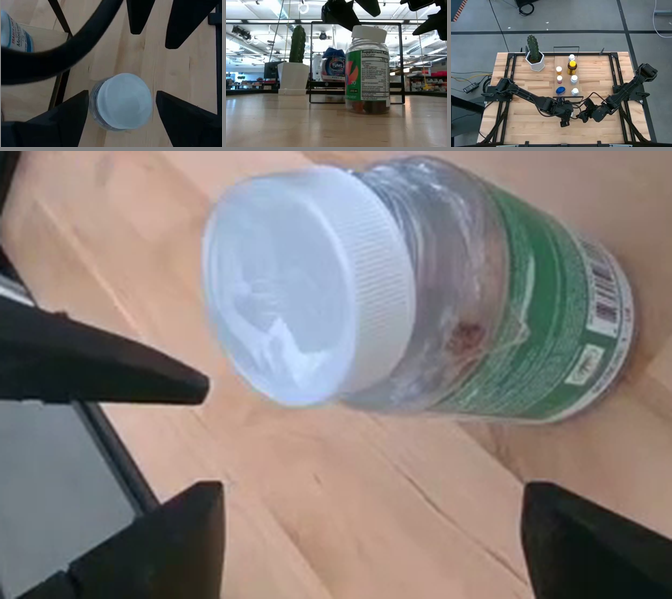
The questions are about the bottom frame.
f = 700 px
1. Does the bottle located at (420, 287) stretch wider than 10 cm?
no
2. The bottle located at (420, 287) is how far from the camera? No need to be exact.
The camera sees the bottle located at (420, 287) at a depth of 5 in.
